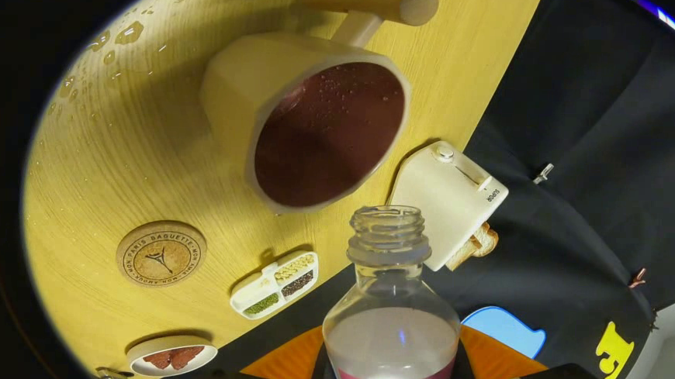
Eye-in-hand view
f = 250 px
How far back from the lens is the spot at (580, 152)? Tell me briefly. 63.7cm, roughly.
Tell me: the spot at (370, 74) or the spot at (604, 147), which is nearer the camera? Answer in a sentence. The nearer one is the spot at (370, 74).
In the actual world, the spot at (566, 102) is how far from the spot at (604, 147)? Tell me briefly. 25.4cm or so.
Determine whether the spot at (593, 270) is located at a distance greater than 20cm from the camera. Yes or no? yes
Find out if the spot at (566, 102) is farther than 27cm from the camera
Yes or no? yes
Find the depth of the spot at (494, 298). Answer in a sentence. It's 55.4cm away.
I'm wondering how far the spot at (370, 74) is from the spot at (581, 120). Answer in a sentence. My estimate is 104.5cm.
